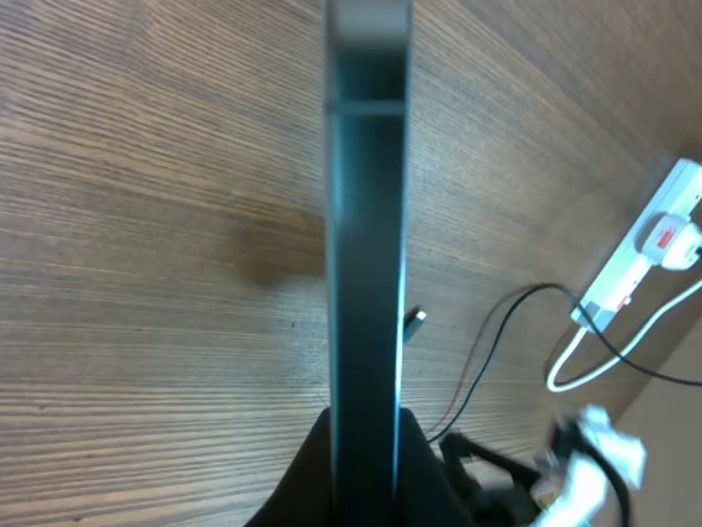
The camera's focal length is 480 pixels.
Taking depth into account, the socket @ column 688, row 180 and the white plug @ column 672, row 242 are 7.1 centimetres apart.
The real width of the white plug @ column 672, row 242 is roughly 6.0 centimetres.
